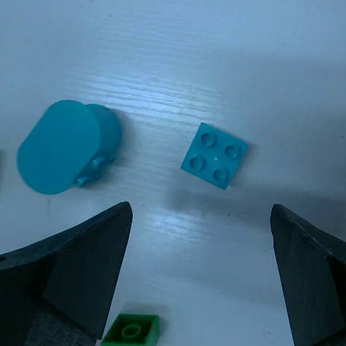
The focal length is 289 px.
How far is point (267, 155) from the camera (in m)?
0.188
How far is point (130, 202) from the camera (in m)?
0.201
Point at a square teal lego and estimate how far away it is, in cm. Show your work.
Location: (215, 155)
Opposite edges: (190, 144), (238, 167)
Span in the image = sqrt((238 - 190)**2 + (167 - 144)**2) = 53 px
Actual span ~ 3.2 cm
Depth = focal length * actual span / span in the image = 289 * 3.2 / 53 = 17.4 cm
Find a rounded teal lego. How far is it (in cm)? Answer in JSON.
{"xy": [68, 147], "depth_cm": 16.6}
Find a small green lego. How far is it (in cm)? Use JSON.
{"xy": [132, 330], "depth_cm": 20.9}
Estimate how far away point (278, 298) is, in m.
0.204
